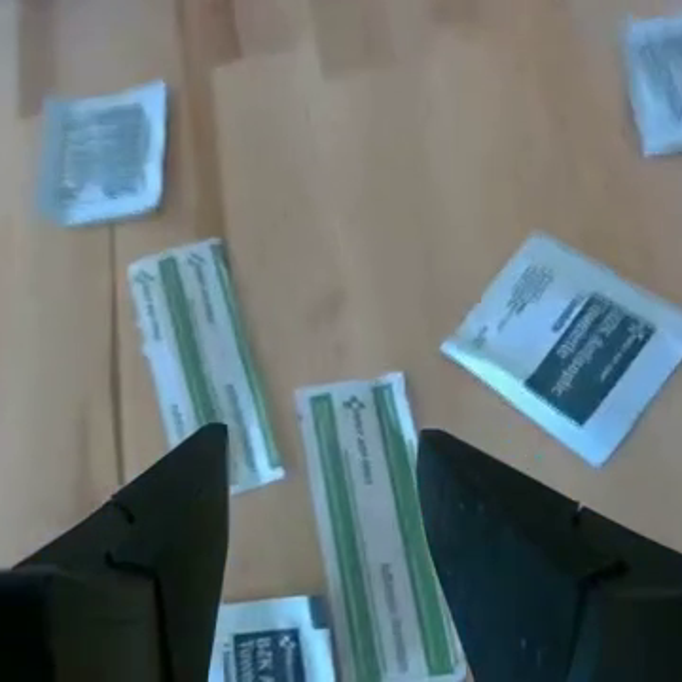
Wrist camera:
In the gripper's camera frame, the direction toward the green-and-white strip at pixel (x=370, y=516) is down.
To be level with the green-and-white strip at pixel (x=370, y=516), the gripper must still advance 5.9 cm.
With the gripper as reference, the green-and-white strip at pixel (x=370, y=516) sits to the right.
